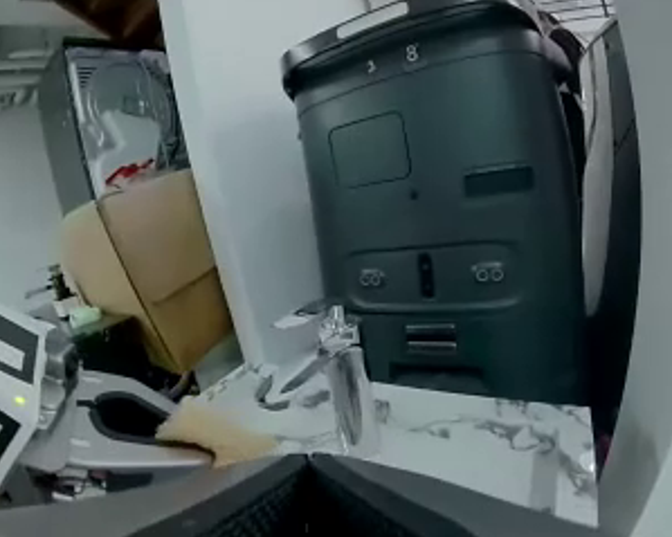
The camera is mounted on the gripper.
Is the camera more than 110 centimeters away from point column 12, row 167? Yes
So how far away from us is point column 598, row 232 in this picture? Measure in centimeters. 80.0 centimeters
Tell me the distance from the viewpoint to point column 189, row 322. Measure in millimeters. 795 millimeters
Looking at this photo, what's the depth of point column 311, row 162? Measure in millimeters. 727 millimeters
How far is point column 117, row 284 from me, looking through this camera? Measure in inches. 28.0 inches
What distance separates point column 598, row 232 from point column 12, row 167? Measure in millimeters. 3875 millimeters
